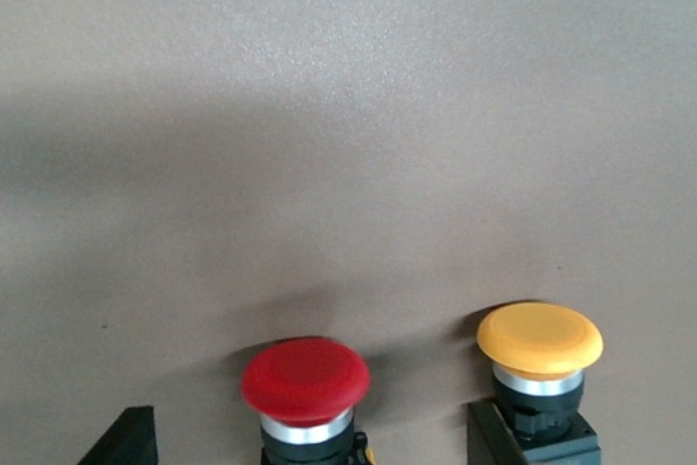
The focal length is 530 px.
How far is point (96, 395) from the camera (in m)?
0.17
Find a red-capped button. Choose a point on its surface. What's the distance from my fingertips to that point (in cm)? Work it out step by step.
Where the fingertips would meet: pixel (311, 413), depth: about 16.4 cm
Red-capped button: pixel (302, 382), depth: about 15.7 cm
Forward = object depth - fingertip depth = 15.7 - 16.4 = -0.7 cm
Right of the fingertips: about -0.2 cm
Down from the fingertips: about -1.2 cm
Distance = sqrt(forward^2 + right^2 + down^2) = sqrt((-0.7)^2 + (-0.2)^2 + (-1.2)^2) = 1.4 cm
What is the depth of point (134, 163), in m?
0.16
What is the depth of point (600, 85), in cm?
18.0
